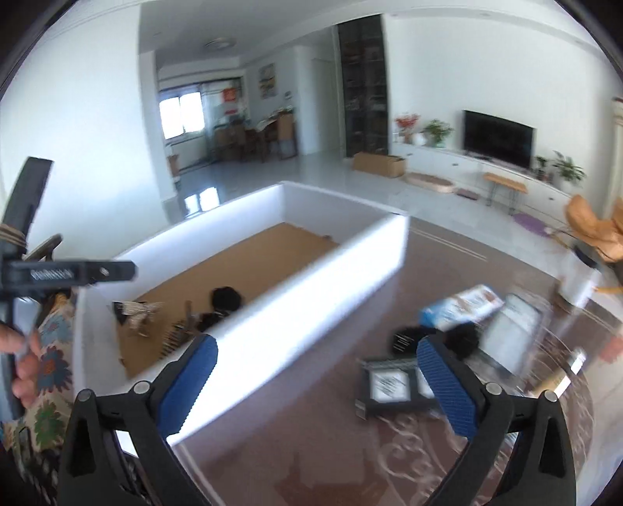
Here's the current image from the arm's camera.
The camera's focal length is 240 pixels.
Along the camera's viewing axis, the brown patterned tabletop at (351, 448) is 0.6 ft out.
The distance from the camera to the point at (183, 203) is 8.7 ft.
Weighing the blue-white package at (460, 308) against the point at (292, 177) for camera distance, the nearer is the blue-white package at (460, 308).
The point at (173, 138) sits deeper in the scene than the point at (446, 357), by 12.5 ft.
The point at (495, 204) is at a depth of 6.5 ft.
